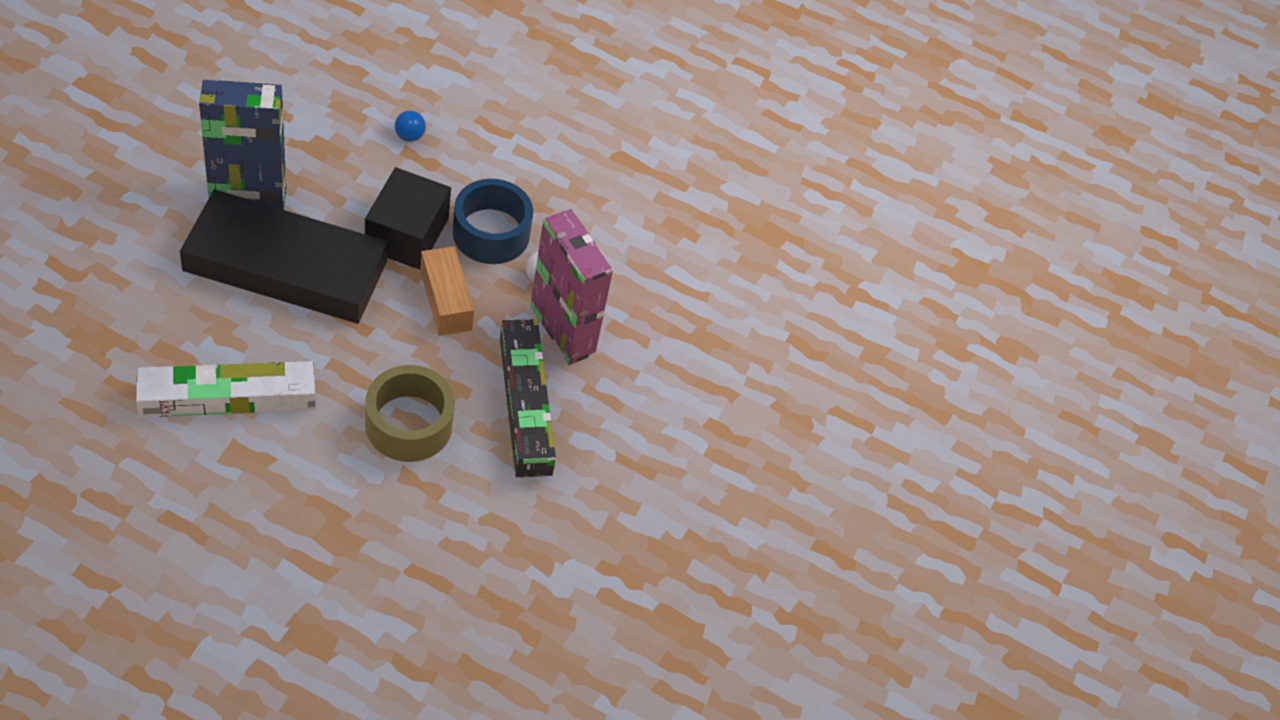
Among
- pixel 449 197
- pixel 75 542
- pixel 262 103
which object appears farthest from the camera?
pixel 449 197

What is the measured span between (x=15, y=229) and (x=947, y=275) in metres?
1.138

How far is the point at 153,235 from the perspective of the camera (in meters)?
2.065

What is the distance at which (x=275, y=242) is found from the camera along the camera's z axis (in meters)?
2.035

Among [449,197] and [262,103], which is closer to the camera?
[262,103]

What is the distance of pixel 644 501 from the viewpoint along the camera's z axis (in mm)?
1952

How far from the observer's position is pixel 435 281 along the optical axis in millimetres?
2034

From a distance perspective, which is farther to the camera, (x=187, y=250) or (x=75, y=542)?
(x=187, y=250)

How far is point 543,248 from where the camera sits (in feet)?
6.490

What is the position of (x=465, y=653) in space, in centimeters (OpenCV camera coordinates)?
(-18.3, 30.8, 181.8)

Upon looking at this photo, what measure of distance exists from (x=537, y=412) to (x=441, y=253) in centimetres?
24.5

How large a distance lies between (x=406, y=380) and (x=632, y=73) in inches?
23.75

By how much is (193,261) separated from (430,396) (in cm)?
32.5

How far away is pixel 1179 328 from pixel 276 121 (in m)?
1.148

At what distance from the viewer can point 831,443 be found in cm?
203.2

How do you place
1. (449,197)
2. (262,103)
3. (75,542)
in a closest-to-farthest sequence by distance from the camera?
(75,542) < (262,103) < (449,197)

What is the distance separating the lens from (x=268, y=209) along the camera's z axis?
81.12 inches

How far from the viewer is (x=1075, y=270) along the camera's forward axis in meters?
2.237

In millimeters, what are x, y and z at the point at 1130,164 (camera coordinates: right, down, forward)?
(667, -266, 2359)

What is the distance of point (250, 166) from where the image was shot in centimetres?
203.9

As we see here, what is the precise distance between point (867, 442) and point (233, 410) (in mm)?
730

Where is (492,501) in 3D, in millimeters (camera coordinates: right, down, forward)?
(-164, 157, 1925)
